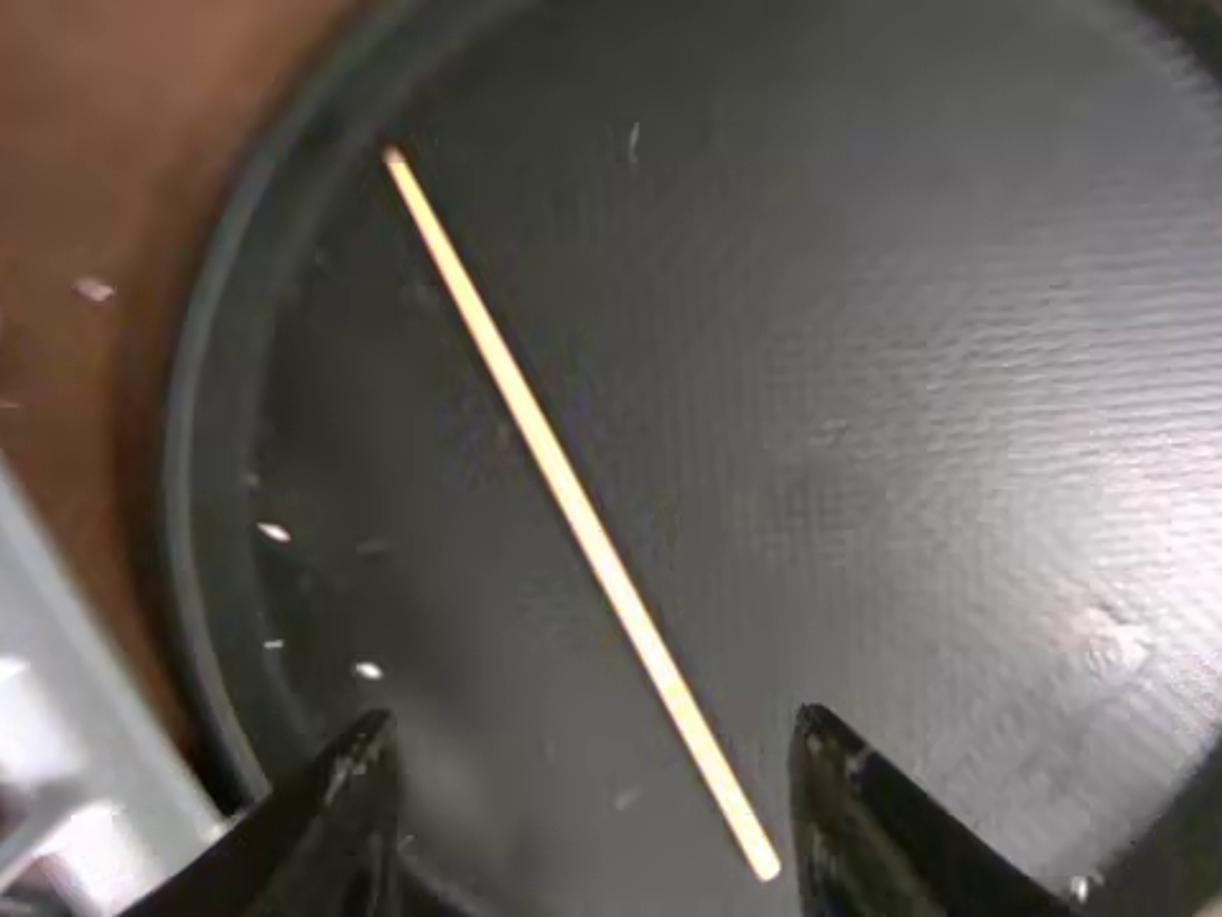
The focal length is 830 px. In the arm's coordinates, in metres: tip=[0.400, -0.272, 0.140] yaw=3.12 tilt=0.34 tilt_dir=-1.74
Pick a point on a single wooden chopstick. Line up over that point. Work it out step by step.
Single wooden chopstick: at (579, 513)
Going straight down, the gripper lands at: (574, 512)
Error right in the picture ≈ 0.001 m
Error up in the picture ≈ 0.000 m
Picture right, in the arm's axes = (cos(yaw), sin(yaw)) = (cos(3.12), sin(3.12)) = (-1.000, 0.022)
Picture up, in the arm's axes = (-sin(yaw), cos(yaw)) = (-0.022, -1.000)
Move = error right × picture right + error up × picture up = 0.001 × (-1.000, 0.022) + 0.000 × (-0.022, -1.000) = (-0.001, 0.000) m
Target = tip + move = (0.400, -0.272) + (-0.001, 0.000) = (0.399, -0.272) m
Length of the move = √((-0.001)² + 0.000²) = 0.001 m
Already lined up (within 0.02 m)? 0.001 < 0.02, so yes
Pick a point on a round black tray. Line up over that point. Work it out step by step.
Round black tray: at (1009, 383)
Going straight down, the gripper lands at: (574, 512)
Error right in the picture ≈ 0.129 m
Error up in the picture ≈ 0.040 m
Picture right, in the arm's axes = (cos(yaw), sin(yaw)) = (cos(3.12), sin(3.12)) = (-1.000, 0.022)
Picture up, in the arm's axes = (-sin(yaw), cos(yaw)) = (-0.022, -1.000)
Move = error right × picture right + error up × picture up = 0.129 × (-1.000, 0.022) + 0.040 × (-0.022, -1.000) = (-0.130, -0.037) m
Target = tip + move = (0.400, -0.272) + (-0.130, -0.037) = (0.270, -0.309) m
Length of the move = √((-0.130)² + (-0.037)²) = 0.135 m
Already lined up (within 0.02 m)? 0.135 ≥ 0.02, so no
